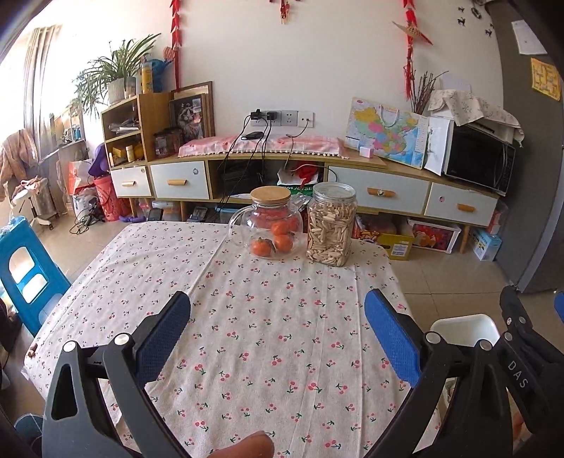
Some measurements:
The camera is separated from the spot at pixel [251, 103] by one hundred two centimetres.
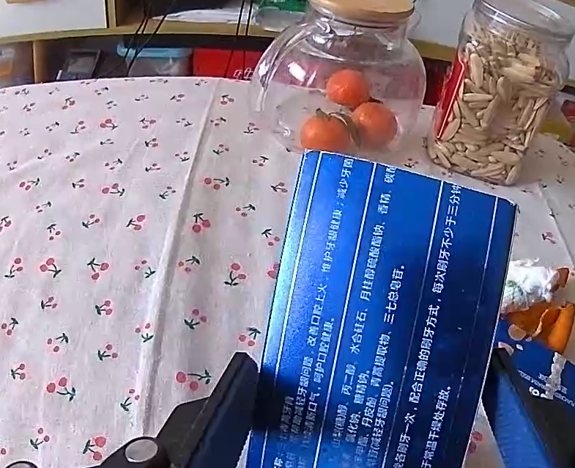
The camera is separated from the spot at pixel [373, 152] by thirty-seven centimetres.
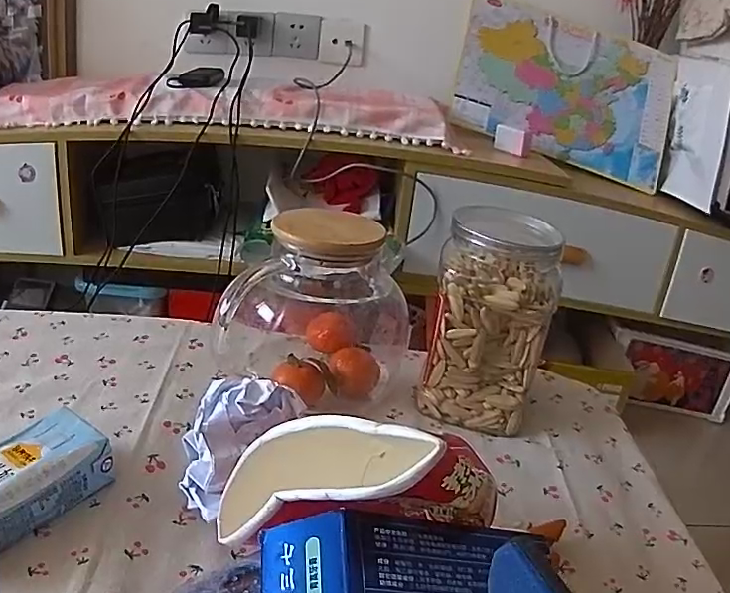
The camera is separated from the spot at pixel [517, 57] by one hundred seven centimetres.
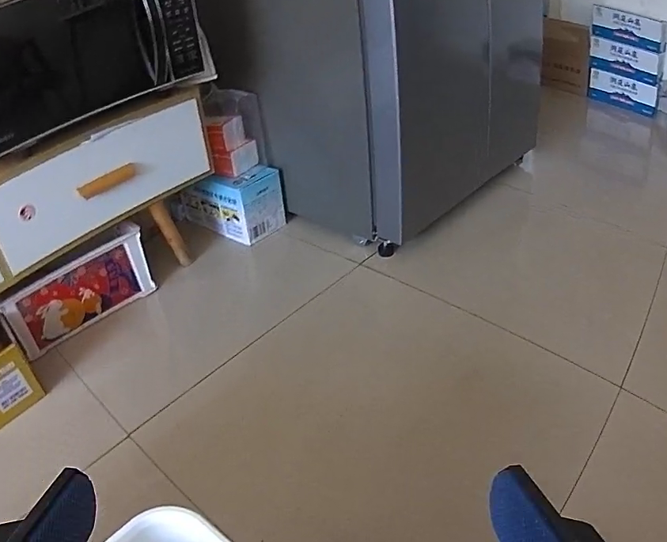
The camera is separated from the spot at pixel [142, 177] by ninety centimetres.
